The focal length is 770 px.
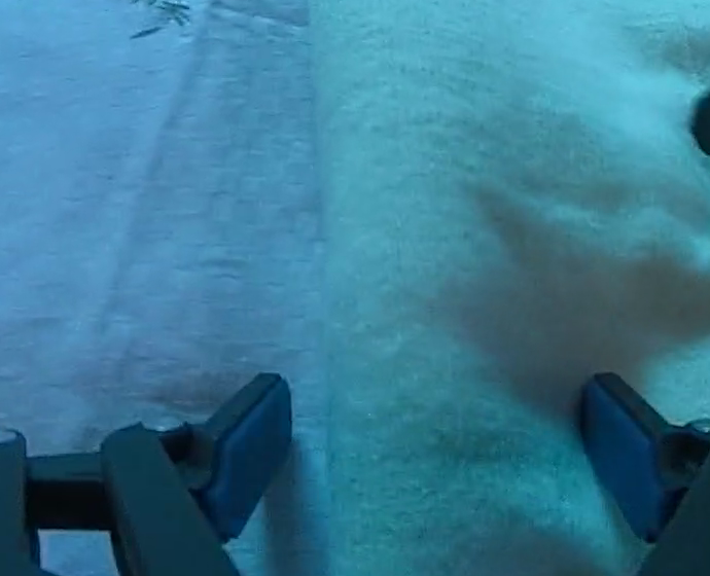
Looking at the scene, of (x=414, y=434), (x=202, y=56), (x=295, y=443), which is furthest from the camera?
(x=202, y=56)

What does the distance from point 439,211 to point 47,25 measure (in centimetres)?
14.0

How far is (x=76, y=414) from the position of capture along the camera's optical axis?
5.77 inches

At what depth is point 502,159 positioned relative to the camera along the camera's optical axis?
15.7 centimetres

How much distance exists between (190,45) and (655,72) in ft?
0.441

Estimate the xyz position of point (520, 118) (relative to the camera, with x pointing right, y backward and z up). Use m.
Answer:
(0.036, -0.163, 0.037)

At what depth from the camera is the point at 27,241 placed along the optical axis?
168mm

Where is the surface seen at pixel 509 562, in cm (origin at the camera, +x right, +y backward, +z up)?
(2.6, -12.6, -4.8)

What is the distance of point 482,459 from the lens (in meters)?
0.132

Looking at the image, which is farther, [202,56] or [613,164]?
[202,56]

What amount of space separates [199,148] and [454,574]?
12.4cm

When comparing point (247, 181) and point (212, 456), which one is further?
point (247, 181)

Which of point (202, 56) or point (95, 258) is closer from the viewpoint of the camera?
point (95, 258)

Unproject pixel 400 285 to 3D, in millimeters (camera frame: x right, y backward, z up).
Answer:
(8, -143, 0)

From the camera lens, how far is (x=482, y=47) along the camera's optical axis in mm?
172

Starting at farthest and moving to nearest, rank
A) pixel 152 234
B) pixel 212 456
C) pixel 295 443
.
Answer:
1. pixel 152 234
2. pixel 295 443
3. pixel 212 456

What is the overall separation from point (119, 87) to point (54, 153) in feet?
0.095

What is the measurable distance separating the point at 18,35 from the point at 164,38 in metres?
0.045

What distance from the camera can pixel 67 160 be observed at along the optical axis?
0.604 feet

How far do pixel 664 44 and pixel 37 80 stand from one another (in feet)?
0.594

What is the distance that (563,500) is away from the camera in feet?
0.432

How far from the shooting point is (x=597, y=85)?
18.0 cm

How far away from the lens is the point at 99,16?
0.214m
